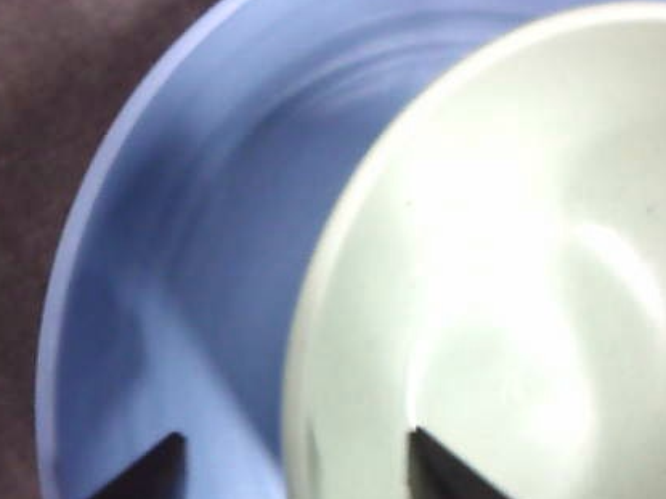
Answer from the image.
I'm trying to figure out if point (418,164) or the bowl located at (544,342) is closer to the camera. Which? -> point (418,164)
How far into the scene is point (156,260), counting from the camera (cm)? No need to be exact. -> 14 centimetres
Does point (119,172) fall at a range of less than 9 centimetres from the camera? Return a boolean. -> false
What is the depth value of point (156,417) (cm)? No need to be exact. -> 14 centimetres
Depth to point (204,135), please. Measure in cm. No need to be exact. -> 15 centimetres
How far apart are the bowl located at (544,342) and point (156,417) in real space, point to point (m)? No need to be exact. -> 0.09 metres
